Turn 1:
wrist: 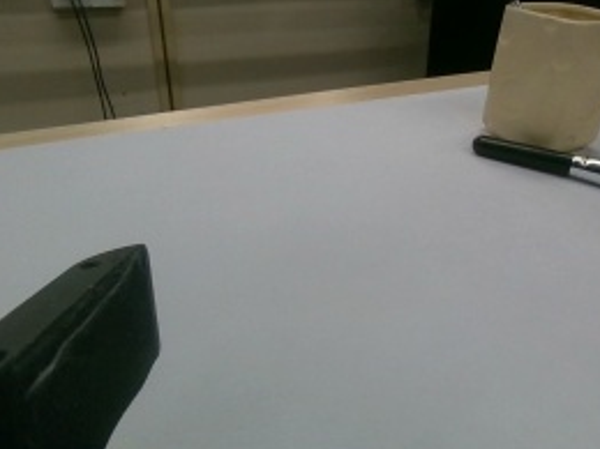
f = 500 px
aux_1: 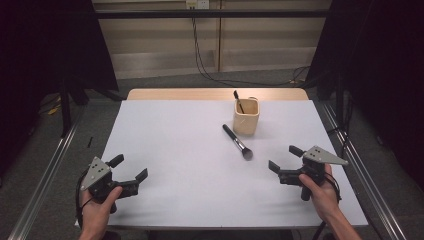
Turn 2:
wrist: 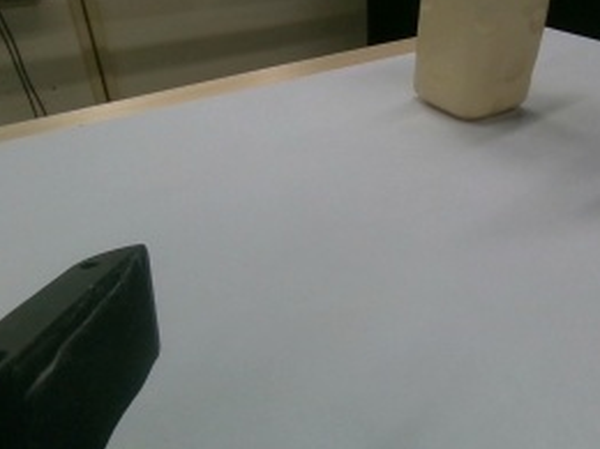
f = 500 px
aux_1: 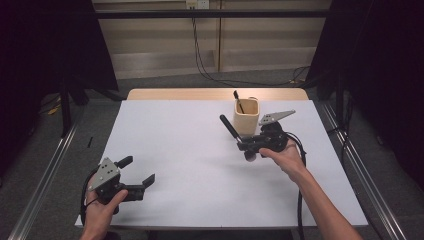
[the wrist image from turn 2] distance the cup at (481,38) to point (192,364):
31.0 centimeters
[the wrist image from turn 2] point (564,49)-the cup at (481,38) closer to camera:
the cup at (481,38)
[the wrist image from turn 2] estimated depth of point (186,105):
45.4 centimeters
